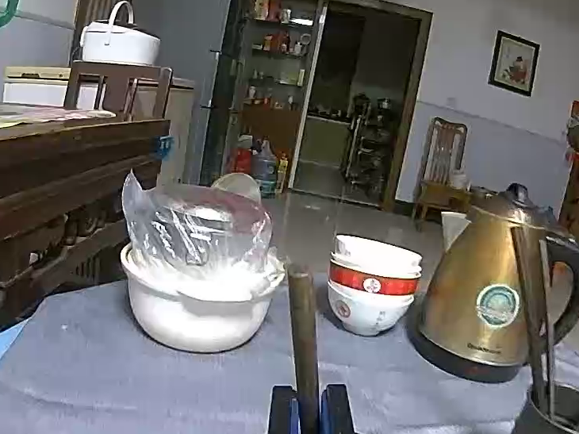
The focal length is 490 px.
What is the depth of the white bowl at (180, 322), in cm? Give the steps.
Actual size: about 14.9 cm
Edge pixels: (129, 293), (265, 316)
Size in the image = sqrt((265 - 129)^2 + (316 - 293)^2) = 138 px
Depth = focal length * actual size / size in the image = 490 * 14.9 / 138 = 52.9 cm
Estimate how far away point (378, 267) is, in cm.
58.3
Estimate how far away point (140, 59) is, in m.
1.690
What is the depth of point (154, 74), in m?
1.493
